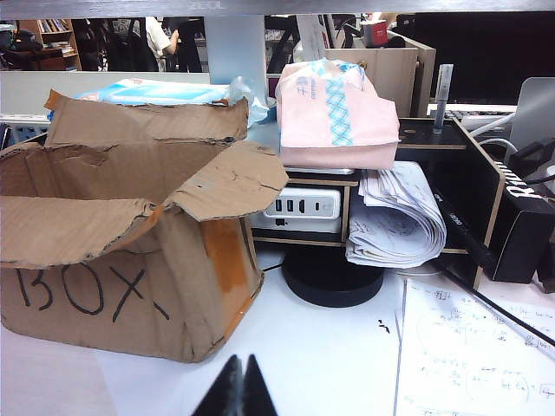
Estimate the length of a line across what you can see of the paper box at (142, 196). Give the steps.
Real span ≈ 22.3 cm
Endpoints: (139, 353), (144, 106)
Span in pixels = √((144 - 139)² + (353 - 106)²) = 247 px
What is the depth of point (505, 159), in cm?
56.1
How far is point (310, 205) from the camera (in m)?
0.380
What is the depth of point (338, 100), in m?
0.355
